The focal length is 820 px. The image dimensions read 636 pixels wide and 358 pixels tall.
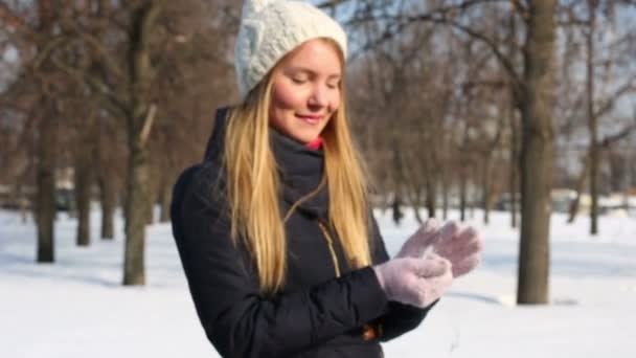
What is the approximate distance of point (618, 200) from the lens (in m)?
58.8

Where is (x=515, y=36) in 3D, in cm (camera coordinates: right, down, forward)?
(291, -211, 1209)

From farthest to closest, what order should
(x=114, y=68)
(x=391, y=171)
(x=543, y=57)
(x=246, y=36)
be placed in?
1. (x=391, y=171)
2. (x=114, y=68)
3. (x=543, y=57)
4. (x=246, y=36)

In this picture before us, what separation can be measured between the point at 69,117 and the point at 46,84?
1818mm

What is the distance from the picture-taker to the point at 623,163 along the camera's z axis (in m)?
58.8

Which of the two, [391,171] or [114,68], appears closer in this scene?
[114,68]

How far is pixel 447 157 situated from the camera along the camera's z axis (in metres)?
34.7

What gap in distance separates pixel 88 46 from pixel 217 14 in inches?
84.8

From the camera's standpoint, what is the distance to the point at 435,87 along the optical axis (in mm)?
12789

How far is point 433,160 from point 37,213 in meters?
15.7

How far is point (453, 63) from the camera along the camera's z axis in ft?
36.3

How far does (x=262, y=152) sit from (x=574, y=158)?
56067 millimetres

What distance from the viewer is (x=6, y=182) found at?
14.9m

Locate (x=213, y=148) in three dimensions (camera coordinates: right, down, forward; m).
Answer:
(-0.22, -0.07, 1.77)

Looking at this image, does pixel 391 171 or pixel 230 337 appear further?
pixel 391 171

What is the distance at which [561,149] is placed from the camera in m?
33.0

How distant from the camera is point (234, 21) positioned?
10.1 m

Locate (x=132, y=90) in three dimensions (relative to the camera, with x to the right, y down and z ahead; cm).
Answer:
(-269, -128, 1184)

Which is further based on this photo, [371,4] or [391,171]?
[391,171]

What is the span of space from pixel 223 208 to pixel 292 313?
9.9 inches

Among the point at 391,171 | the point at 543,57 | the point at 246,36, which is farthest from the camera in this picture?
the point at 391,171

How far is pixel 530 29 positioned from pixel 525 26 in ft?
1.89

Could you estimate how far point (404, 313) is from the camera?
182 centimetres
